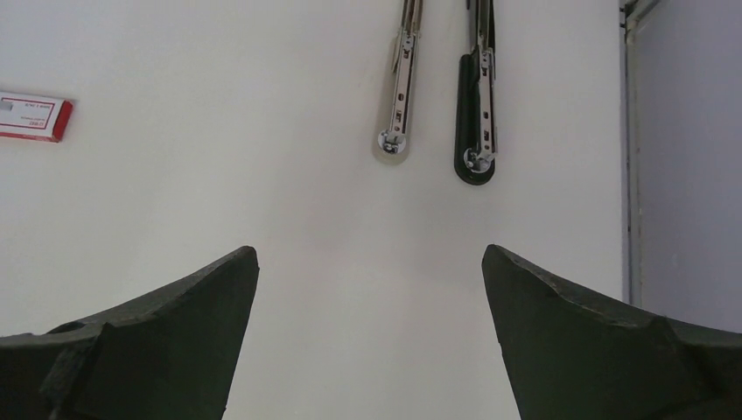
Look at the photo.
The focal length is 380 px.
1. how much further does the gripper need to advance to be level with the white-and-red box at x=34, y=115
0.192 metres.
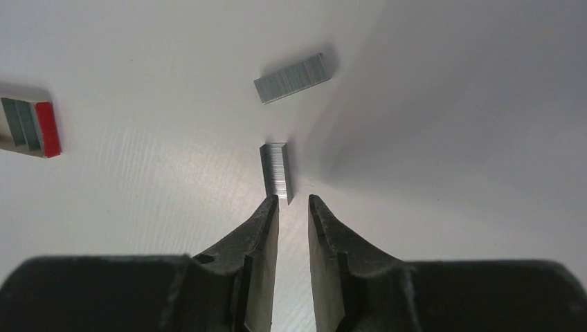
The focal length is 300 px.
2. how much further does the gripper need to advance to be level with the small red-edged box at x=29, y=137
0.060 metres.
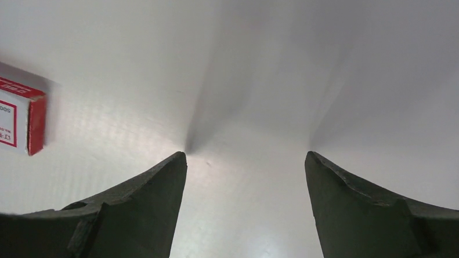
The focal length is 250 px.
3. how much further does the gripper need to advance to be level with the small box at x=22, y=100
0.013 metres.
